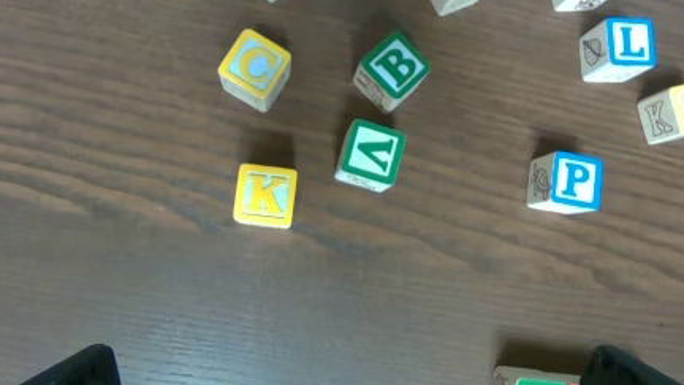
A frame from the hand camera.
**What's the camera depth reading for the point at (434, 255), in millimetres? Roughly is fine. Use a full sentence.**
Looking through the camera, the point at (434, 255) is about 306 millimetres away.

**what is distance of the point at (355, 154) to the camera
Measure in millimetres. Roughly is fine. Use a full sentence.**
From where the picture was taken, the point at (355, 154) is about 277 millimetres away.

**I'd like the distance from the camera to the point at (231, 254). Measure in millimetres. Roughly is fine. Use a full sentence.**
The camera is separated from the point at (231, 254) by 292 millimetres.

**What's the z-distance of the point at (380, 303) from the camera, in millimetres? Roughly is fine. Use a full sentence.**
The point at (380, 303) is at a depth of 299 millimetres.

